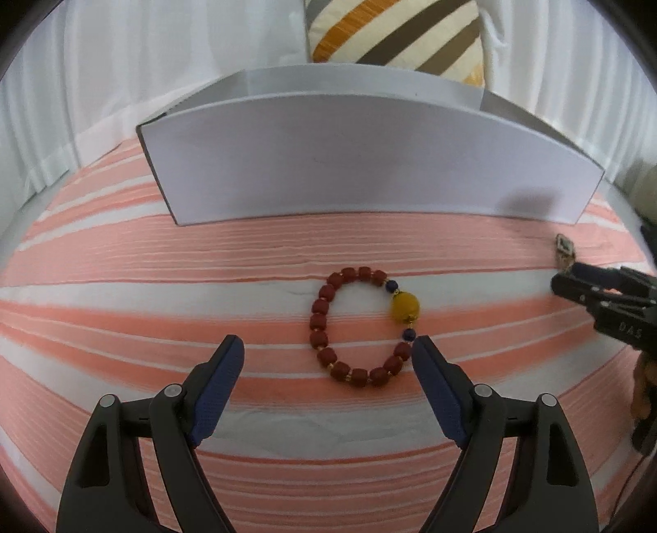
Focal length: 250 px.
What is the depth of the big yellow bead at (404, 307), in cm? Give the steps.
Real size ≈ 1.7 cm
Opposite edges: (403, 322), (407, 292)
Size in the image = √((407 − 403)² + (322 − 292)²) = 30 px
Distance from the camera = focal length × real size ÷ size in the image = 250 × 1.7 ÷ 30 = 14.2 cm
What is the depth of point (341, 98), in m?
0.127
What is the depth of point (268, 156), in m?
0.156
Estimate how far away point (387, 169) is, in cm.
17.1
